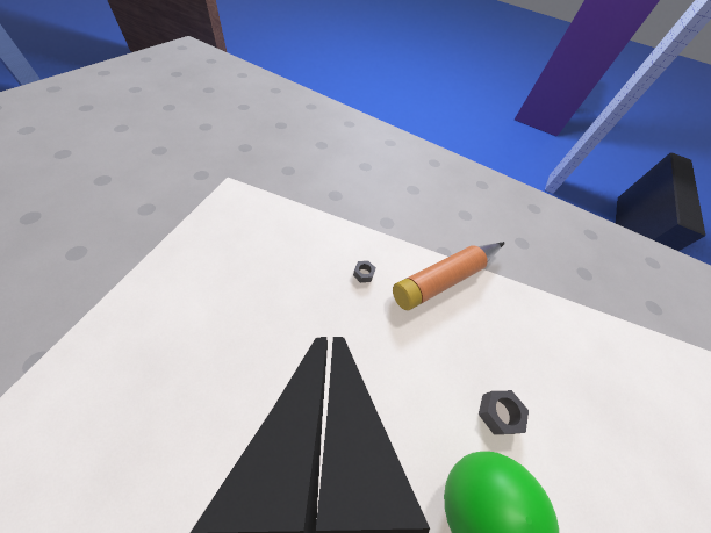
Find which of point (512, 254) and the marker near (443, 275) lies farther from the camera. Tell me briefly.

Point (512, 254), I'd say.

Find which of the nut near (366, 267) and the ball near (496, 499) lies farther from the camera. Tell me briefly.

The nut, I'd say.

Find which of point (518, 317) and point (531, 236) lies farther from the camera. Tell me briefly.

Point (531, 236), I'd say.

Find which of point (136, 103) and point (37, 257) lies farther from the camera. Tell me briefly.

Point (136, 103), I'd say.

What is the depth value of point (322, 218) (centimeters)? Tell me briefly.

21.4 centimeters.

